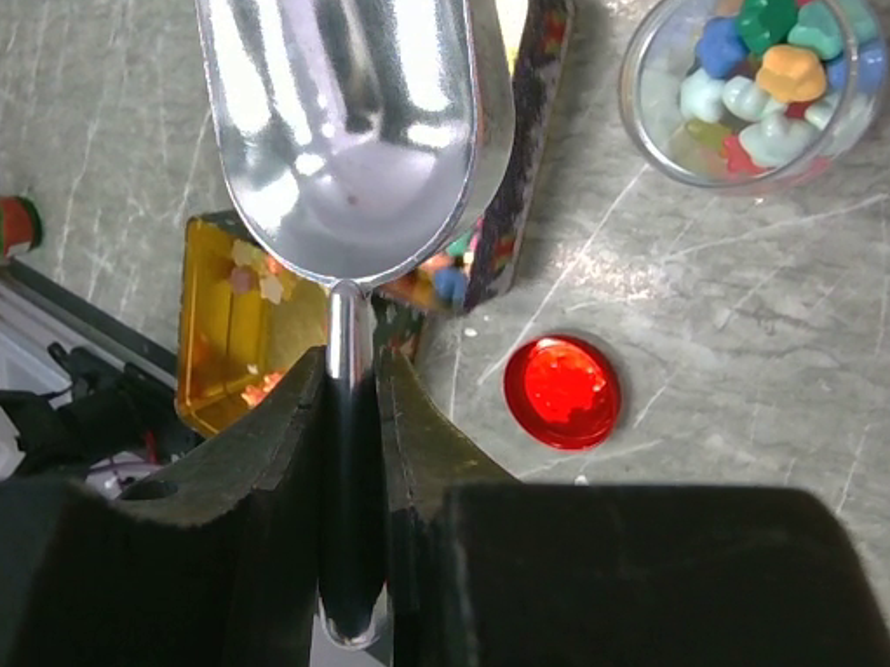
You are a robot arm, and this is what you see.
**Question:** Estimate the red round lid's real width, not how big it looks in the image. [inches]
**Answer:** 2.5 inches

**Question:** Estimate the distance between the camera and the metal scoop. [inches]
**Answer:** 4.8 inches

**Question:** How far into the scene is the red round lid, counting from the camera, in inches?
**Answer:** 15.0 inches

